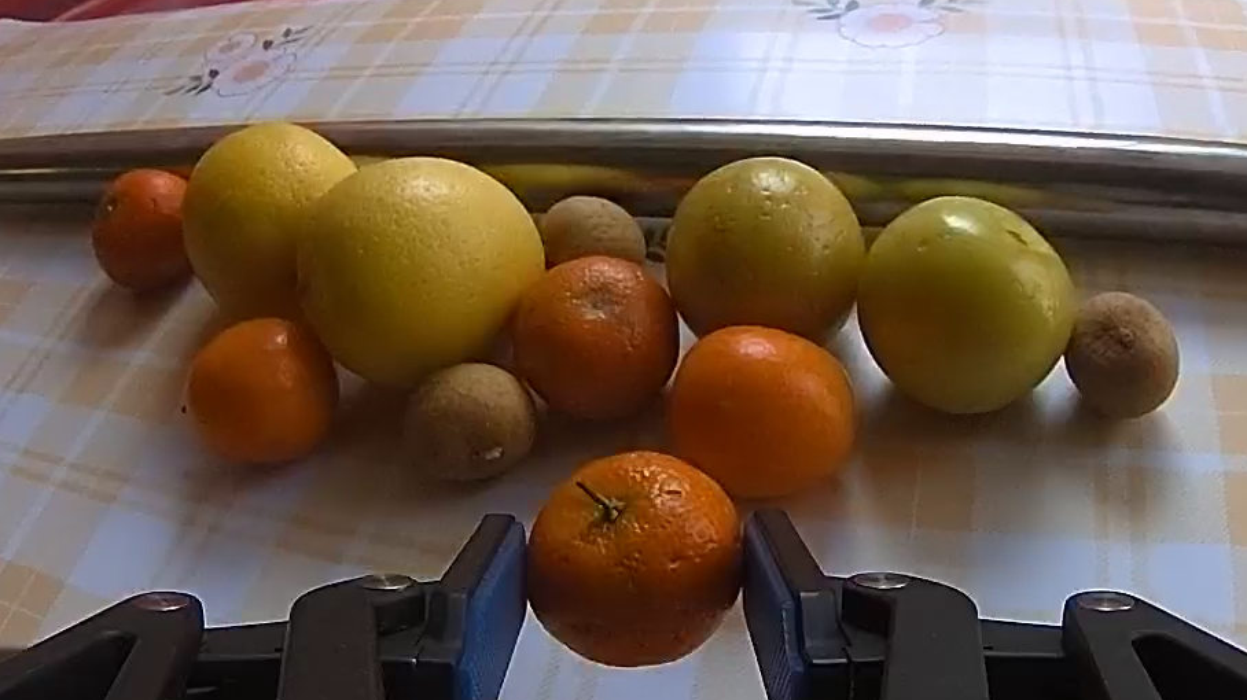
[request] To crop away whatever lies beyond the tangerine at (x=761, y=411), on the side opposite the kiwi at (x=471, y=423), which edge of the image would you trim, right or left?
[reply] right
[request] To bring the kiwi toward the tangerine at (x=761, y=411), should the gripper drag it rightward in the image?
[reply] yes
